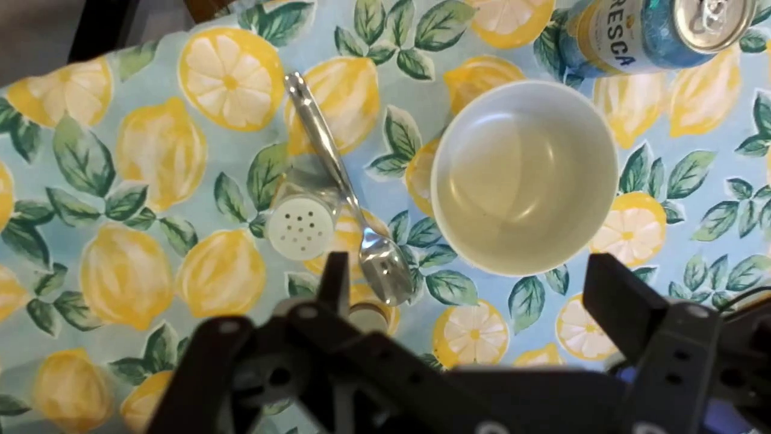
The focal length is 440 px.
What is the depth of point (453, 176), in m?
0.368
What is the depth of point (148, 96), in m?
0.329
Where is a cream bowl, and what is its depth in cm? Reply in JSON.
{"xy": [523, 181], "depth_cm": 37.9}
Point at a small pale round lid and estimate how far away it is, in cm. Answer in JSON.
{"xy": [368, 317], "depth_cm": 38.8}
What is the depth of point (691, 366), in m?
0.088
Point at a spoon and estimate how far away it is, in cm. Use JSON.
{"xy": [326, 138], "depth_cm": 35.1}
